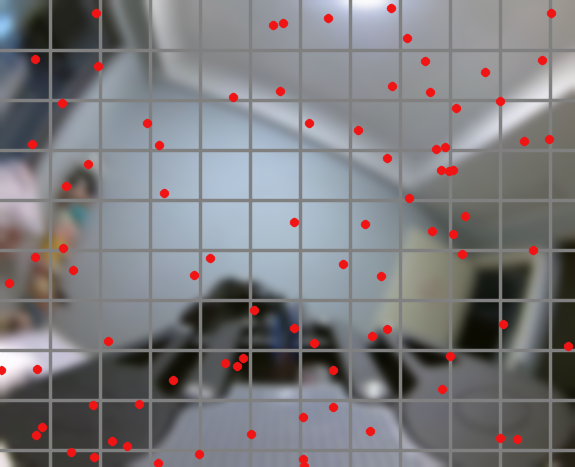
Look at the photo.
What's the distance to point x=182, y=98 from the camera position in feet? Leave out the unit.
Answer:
7.1
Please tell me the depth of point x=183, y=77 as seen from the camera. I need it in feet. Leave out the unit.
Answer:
6.6
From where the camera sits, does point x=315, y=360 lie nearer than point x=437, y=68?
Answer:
yes
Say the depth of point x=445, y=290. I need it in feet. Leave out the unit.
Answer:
7.0
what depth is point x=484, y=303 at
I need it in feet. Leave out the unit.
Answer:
7.0
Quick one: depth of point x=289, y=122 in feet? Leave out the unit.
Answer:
7.1
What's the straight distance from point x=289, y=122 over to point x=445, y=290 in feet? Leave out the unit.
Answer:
6.0
